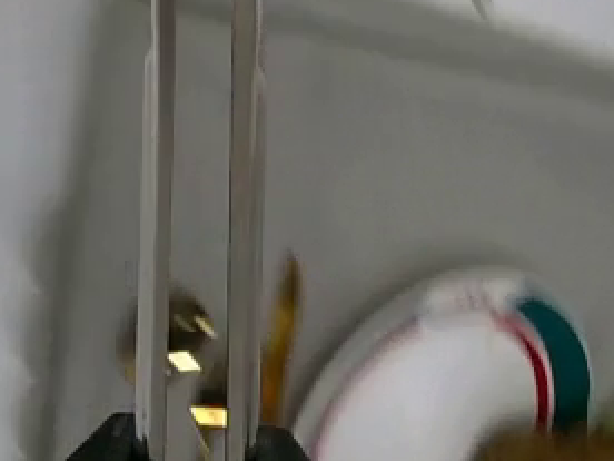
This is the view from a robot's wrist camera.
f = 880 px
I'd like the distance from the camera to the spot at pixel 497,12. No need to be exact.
About 432 mm
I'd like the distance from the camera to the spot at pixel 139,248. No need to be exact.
About 351 mm
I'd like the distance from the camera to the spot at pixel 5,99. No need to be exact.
About 325 mm
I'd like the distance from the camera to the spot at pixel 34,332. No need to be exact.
About 350 mm
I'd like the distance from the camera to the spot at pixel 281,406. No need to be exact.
About 413 mm
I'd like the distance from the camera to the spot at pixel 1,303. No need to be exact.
About 340 mm
